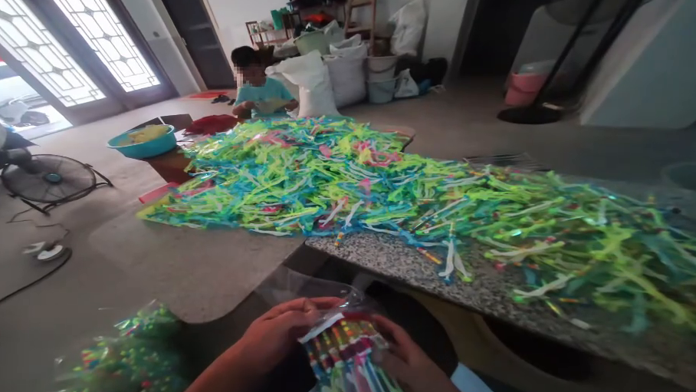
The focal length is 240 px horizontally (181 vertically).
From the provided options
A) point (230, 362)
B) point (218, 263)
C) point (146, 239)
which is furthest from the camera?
point (146, 239)

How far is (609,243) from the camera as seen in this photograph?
0.521m

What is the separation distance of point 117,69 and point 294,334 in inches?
237.24

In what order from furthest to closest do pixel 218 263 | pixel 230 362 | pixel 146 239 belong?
pixel 146 239
pixel 218 263
pixel 230 362

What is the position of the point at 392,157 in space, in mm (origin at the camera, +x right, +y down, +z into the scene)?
(136, -164, 823)

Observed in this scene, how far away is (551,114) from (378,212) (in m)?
2.475

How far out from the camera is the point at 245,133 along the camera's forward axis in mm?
952

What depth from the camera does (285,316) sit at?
29.6 cm

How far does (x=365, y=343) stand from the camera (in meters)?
0.304

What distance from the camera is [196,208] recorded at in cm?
66.8

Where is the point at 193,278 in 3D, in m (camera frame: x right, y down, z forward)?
(-0.360, 0.257, 0.511)

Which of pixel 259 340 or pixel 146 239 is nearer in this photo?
pixel 259 340

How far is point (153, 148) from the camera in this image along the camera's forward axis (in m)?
1.036

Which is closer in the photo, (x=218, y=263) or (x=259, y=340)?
(x=259, y=340)

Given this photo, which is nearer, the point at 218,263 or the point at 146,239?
the point at 218,263

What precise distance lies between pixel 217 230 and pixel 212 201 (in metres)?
0.121

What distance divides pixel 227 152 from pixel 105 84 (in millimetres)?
5103

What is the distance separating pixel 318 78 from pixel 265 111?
1.285 metres

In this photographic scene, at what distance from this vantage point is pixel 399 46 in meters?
2.896

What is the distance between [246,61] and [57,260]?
1944 mm

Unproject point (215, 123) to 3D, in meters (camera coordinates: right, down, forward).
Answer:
(-0.778, -0.563, 1.346)

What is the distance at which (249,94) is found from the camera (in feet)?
5.339

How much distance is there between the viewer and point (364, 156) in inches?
31.45
